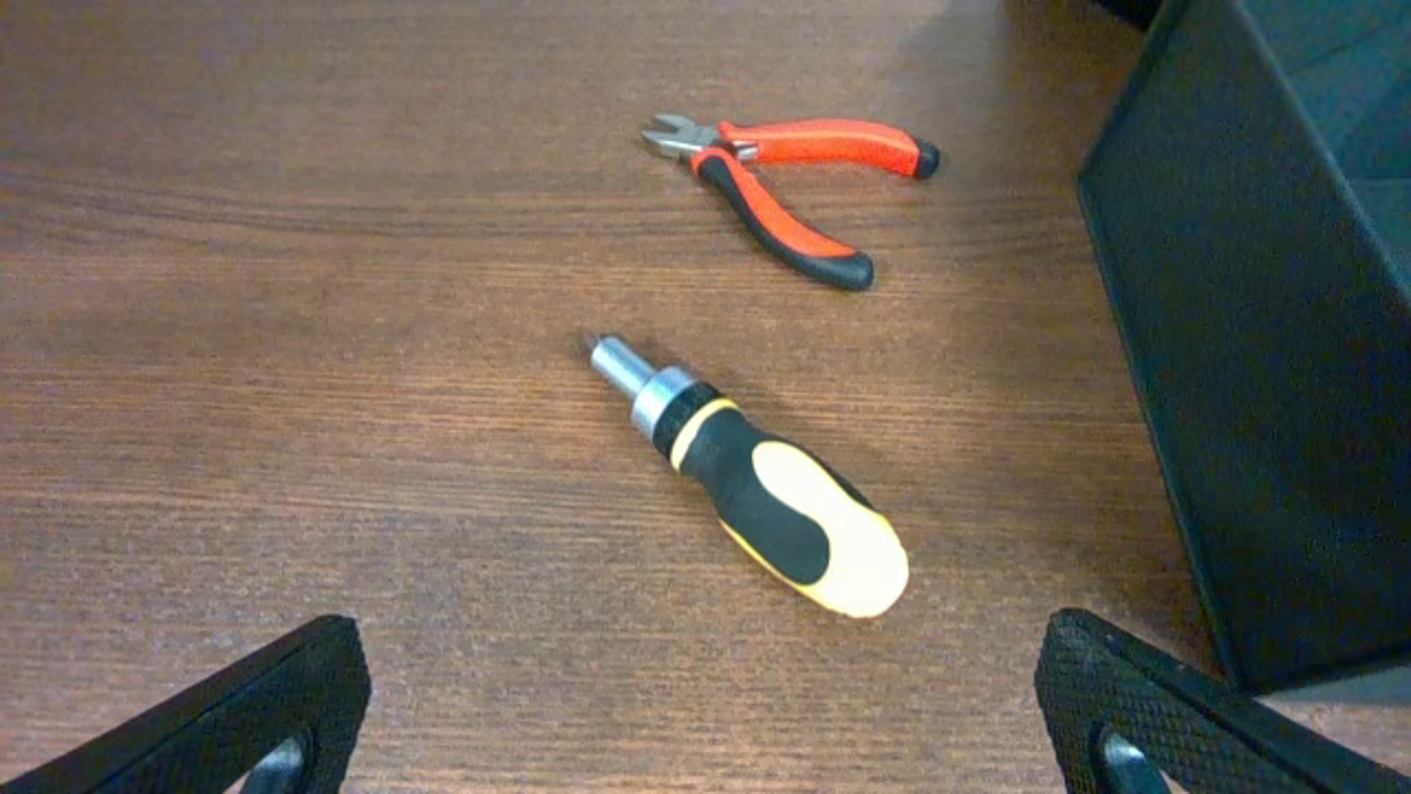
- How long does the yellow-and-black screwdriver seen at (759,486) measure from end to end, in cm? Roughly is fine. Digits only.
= 11
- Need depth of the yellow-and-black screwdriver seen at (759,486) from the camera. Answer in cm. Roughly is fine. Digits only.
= 18
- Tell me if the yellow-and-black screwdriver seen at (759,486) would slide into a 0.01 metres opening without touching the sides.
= No
